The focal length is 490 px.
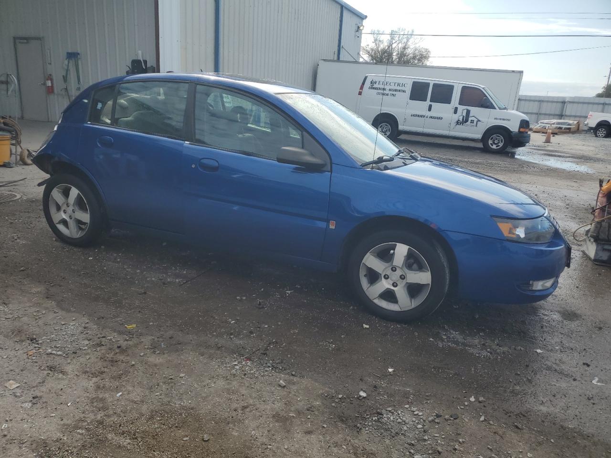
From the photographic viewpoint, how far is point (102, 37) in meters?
12.5

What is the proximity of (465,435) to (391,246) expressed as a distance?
1.40 meters

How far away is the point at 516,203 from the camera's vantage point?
361 centimetres

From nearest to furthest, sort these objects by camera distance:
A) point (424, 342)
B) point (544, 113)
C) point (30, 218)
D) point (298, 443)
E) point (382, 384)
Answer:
point (298, 443)
point (382, 384)
point (424, 342)
point (30, 218)
point (544, 113)

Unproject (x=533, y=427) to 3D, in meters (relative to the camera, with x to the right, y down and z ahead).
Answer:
(1.22, 1.06, 2.59)

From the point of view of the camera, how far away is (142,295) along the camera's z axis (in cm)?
380

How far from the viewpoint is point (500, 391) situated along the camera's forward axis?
113 inches

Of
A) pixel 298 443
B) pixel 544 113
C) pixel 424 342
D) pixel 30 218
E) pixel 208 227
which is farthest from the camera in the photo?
pixel 544 113

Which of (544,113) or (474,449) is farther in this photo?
(544,113)

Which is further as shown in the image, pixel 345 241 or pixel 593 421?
pixel 345 241

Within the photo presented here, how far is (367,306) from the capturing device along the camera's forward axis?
3.67 m

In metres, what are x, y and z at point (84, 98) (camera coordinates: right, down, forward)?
(-2.06, -1.22, 4.53)

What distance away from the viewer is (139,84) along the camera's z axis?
4336 mm

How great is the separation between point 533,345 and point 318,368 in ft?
5.35

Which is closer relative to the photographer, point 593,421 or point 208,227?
point 593,421

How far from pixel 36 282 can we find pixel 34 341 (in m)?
1.01

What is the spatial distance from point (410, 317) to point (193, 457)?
188 cm

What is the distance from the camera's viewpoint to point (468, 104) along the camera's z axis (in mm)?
15891

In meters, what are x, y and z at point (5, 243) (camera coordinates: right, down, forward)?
(-2.90, 0.14, 4.71)

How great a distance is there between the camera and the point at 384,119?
55.2ft

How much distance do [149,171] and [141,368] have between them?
1849 mm

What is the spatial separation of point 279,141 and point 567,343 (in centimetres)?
263

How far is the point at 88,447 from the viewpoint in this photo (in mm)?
2238
